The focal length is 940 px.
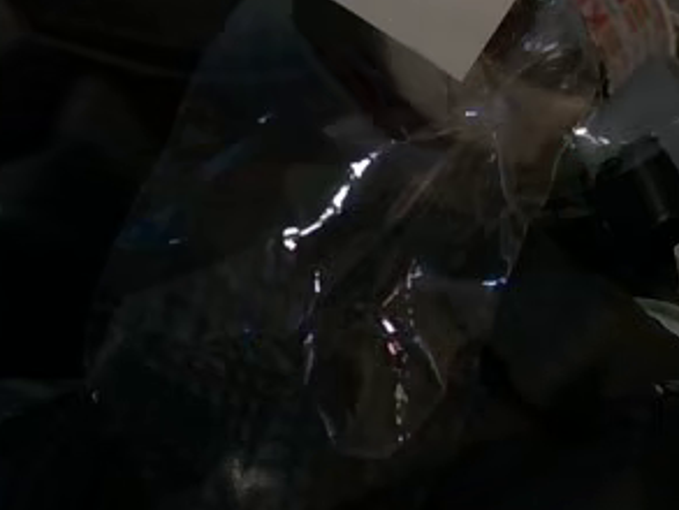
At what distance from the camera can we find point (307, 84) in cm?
10.2

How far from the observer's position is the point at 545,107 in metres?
0.11

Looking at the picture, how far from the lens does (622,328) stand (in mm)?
115

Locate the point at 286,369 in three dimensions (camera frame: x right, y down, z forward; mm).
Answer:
(-5, 11, 91)

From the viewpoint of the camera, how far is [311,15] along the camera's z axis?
0.11m

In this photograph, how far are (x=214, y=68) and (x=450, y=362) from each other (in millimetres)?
43

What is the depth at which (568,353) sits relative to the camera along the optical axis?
11.0cm

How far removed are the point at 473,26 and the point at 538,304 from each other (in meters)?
0.03

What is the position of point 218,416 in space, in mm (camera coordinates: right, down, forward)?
(-12, 16, 91)

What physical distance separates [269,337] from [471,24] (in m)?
0.04

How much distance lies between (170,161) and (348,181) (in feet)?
0.07

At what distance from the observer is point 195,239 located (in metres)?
0.10

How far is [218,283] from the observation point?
9.3 centimetres

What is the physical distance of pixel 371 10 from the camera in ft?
0.35

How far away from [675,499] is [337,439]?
3.5cm

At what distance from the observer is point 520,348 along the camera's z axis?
0.11 metres

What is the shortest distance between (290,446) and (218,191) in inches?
1.08

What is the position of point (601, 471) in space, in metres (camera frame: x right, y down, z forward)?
(0.027, 0.022, 0.098)
